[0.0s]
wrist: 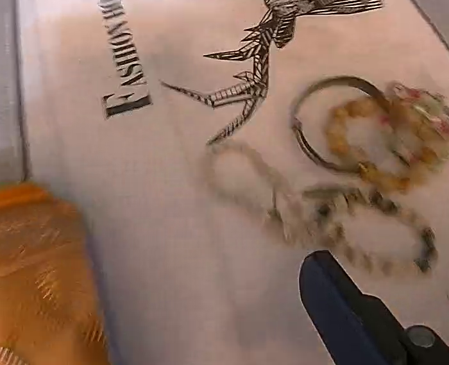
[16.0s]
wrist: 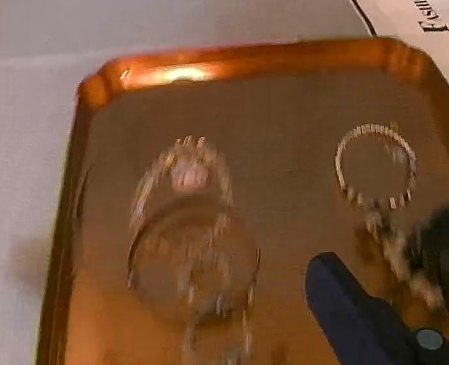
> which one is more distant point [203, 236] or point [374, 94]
point [374, 94]
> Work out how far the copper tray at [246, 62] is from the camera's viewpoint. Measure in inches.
10.3
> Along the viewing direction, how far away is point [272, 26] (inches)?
11.6
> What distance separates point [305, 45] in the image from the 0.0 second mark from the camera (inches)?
9.8
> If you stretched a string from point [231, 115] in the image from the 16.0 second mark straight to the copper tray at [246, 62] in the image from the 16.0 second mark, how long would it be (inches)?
1.8
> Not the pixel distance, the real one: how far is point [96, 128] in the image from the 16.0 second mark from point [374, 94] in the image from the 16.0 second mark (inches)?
7.3
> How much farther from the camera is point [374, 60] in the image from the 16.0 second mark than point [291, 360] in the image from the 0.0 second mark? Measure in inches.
3.3
